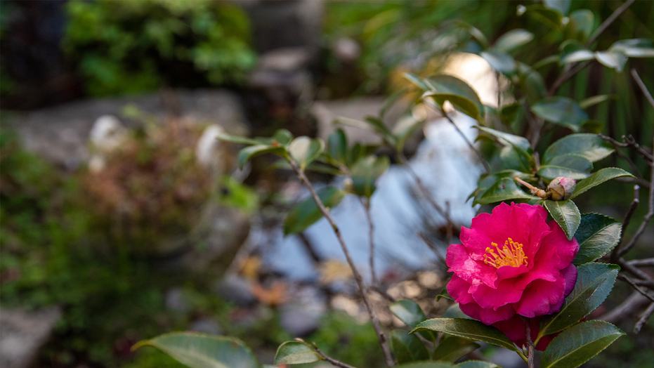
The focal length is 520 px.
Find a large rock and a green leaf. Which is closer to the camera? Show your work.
Large rock: pixel (82, 115), depth ≈ 199.6 cm
Green leaf: pixel (467, 331), depth ≈ 28.1 cm
Compare the depths: 28.1 < 199.6
Closer to the camera: green leaf
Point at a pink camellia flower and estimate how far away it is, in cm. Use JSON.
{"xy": [512, 265], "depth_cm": 29.9}
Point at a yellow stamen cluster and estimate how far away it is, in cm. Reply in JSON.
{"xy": [506, 255], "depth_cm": 29.9}
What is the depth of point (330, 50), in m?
2.675
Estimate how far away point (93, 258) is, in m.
1.276
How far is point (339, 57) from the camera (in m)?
2.669
